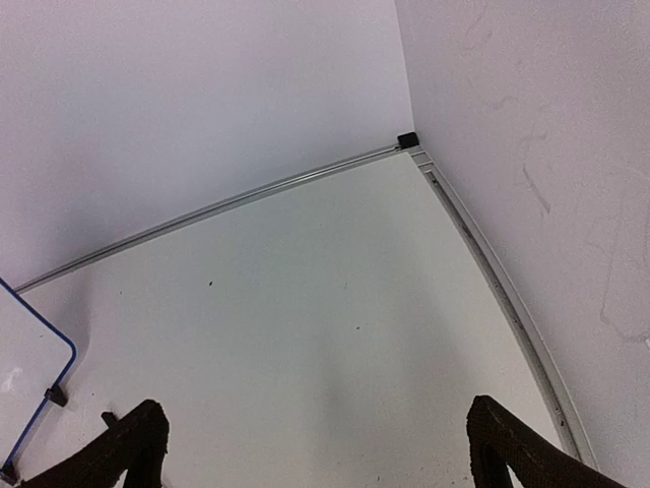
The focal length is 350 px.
**Question:** Of the two, pixel (113, 264) and pixel (247, 419), which one is farther back? Reply in plain English.
**Answer:** Ranking pixel (113, 264) and pixel (247, 419) by depth, the farther comes out as pixel (113, 264).

**Question:** please estimate depth for pixel (48, 379)
Give it in inches. Reply in plain English.
**Answer:** The camera depth at pixel (48, 379) is 14.1 inches.

**Question:** Report the point-to-point distance between pixel (237, 285) and pixel (113, 264). Give it in inches. Reply in plain English.
**Answer:** Straight-line distance, pixel (237, 285) to pixel (113, 264): 10.9 inches.

**Question:** Need to know if pixel (297, 348) is further from the camera than pixel (104, 310). True or false?
**Answer:** False

**Question:** Now determine: pixel (237, 285) or pixel (173, 127), which is farther from the camera? Reply in plain English.
**Answer:** Checking pixel (237, 285) against pixel (173, 127), the farther from the camera turns out to be pixel (173, 127).

